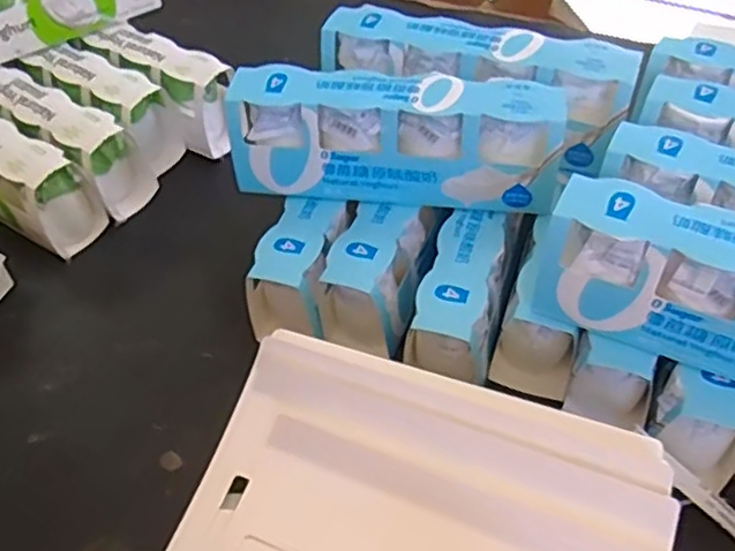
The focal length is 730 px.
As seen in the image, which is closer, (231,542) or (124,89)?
(231,542)

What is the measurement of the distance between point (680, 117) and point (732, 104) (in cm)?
3.8

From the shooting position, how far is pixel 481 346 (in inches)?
22.69

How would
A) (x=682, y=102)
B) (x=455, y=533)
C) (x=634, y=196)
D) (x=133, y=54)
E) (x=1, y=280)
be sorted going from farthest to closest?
(x=133, y=54)
(x=1, y=280)
(x=682, y=102)
(x=634, y=196)
(x=455, y=533)

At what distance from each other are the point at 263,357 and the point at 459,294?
0.542ft

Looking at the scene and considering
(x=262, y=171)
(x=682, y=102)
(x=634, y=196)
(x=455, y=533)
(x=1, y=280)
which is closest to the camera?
(x=455, y=533)

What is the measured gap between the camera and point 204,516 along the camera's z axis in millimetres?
449

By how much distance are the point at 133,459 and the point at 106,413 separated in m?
0.056

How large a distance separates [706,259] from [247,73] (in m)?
0.376

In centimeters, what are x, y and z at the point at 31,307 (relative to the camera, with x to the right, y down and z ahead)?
(-32.3, 3.1, 69.9)

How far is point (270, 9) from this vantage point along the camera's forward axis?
1.067 m

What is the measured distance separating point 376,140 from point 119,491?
34.3 centimetres

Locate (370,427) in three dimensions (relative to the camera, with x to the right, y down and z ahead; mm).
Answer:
(2, 97, 464)

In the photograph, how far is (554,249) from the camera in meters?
0.508

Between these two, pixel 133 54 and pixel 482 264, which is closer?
pixel 482 264

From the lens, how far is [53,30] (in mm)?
795

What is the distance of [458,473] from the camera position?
441 millimetres

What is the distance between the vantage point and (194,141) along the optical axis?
0.829 metres

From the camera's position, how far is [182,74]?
30.41 inches

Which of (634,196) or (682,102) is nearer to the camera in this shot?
(634,196)

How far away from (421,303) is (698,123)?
246 mm

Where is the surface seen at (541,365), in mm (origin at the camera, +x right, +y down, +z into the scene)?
(147, 76, 616)

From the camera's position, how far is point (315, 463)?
0.458 metres
